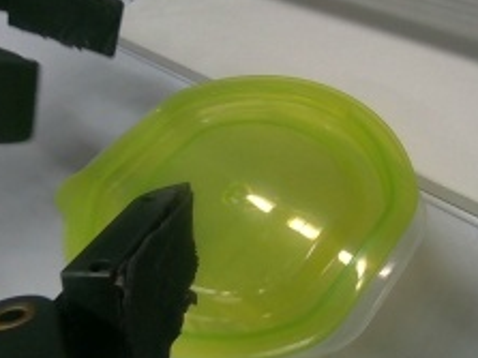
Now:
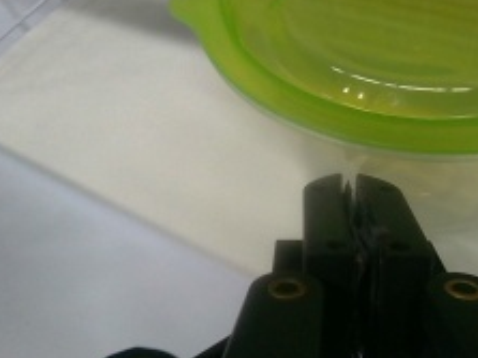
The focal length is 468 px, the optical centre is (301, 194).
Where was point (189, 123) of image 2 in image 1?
[260, 40]
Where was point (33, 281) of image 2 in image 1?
hidden
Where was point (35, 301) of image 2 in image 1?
hidden
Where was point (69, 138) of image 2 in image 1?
[182, 44]
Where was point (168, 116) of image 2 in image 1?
[246, 36]
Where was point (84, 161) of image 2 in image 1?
[191, 57]
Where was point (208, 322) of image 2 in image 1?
hidden
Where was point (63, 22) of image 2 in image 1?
out of view
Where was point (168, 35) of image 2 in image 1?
out of view
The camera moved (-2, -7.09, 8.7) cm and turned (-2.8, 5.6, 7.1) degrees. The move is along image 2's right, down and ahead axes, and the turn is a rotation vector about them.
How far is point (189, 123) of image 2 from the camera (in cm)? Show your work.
Same point in image 1: (260, 40)
Lens distortion: small
Corrected for the turn = (260, 40) rotated by (2.8, -5.6, -7.1) degrees = (191, 21)
Shift in y = 21 - 123 = -102 px
Pixels from centre = 21 - 194 = -173 px
Depth = (focal length * move down - pixels from centre * move ahead) / shift = (468 * (-7.09) - (-173) * 8.7) / (-102) = (-3318.12 - (-1505.1)) / (-102) = -1813.02 / (-102) = 17.8 cm
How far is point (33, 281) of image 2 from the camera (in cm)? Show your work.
Same point in image 1: hidden, so can't triangulate
Estimated depth: about 16.3 cm
